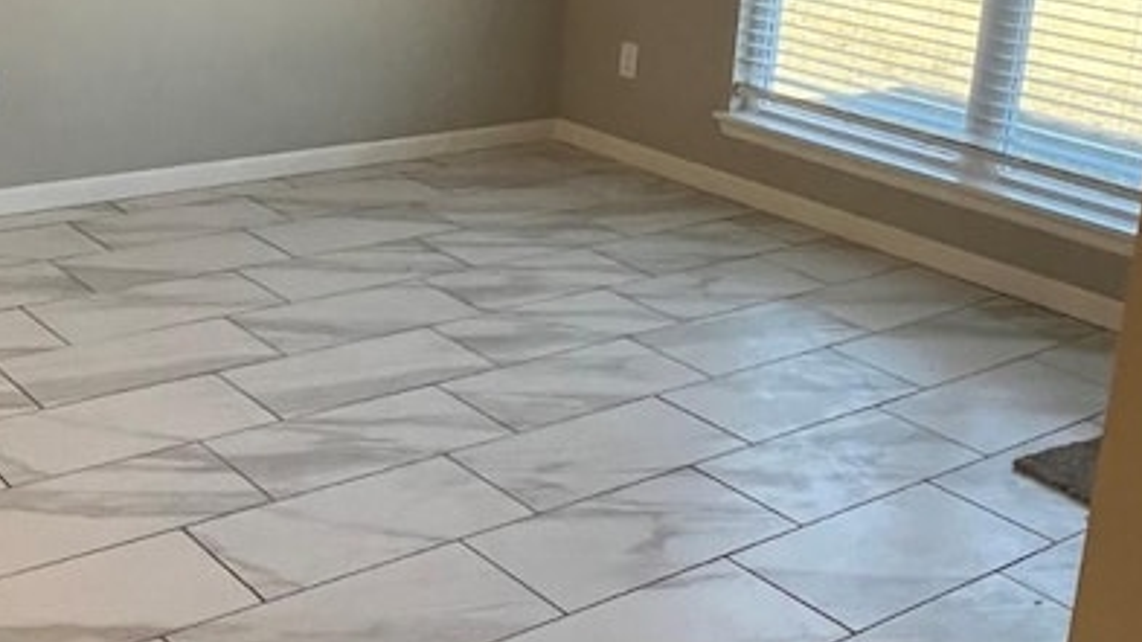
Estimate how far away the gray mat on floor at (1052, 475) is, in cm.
325.2
